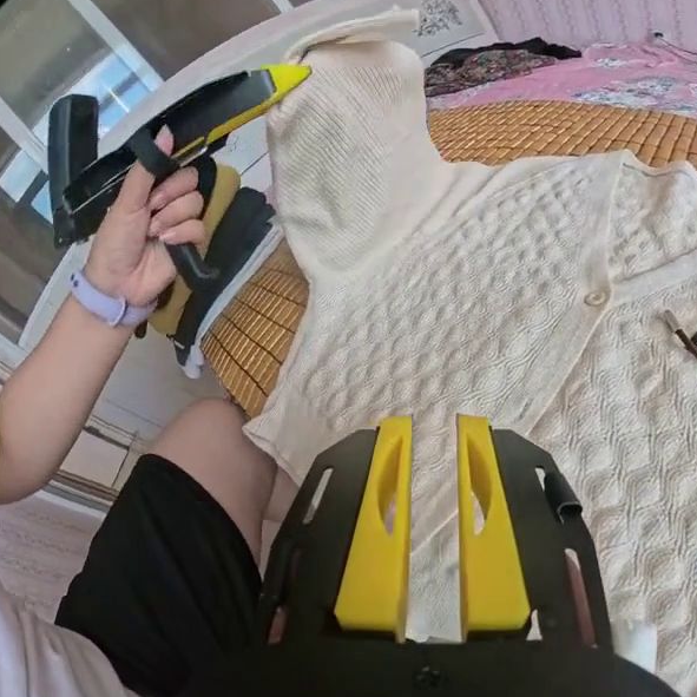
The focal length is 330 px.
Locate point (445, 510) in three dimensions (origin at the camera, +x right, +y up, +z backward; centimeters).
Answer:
(6.0, -10.5, -19.1)

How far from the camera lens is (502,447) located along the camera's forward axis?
0.087m

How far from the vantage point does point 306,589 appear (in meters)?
0.058

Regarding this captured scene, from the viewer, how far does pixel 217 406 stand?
46.5 centimetres

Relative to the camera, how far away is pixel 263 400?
393mm

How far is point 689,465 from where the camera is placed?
0.114 m

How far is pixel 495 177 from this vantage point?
1.269 feet

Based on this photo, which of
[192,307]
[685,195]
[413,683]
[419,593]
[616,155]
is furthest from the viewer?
[192,307]

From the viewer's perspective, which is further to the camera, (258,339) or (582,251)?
(258,339)

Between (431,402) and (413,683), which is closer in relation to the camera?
(413,683)

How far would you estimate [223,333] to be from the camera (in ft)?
1.906

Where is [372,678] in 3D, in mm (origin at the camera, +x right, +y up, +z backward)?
(0, -51, -35)

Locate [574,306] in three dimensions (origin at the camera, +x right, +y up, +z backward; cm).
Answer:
(17.2, 4.1, -21.9)

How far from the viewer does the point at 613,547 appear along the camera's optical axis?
0.385 feet

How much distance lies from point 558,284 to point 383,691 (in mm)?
289

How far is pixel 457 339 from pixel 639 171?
0.339 meters

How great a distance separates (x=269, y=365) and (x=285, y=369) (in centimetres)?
6.2

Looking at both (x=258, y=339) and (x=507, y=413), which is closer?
(x=507, y=413)

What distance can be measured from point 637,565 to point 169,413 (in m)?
1.434

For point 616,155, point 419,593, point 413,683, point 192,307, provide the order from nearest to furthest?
1. point 413,683
2. point 419,593
3. point 616,155
4. point 192,307

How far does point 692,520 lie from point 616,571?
0.183 ft

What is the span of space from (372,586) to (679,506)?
0.190 m

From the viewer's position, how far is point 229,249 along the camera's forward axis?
23.47 inches
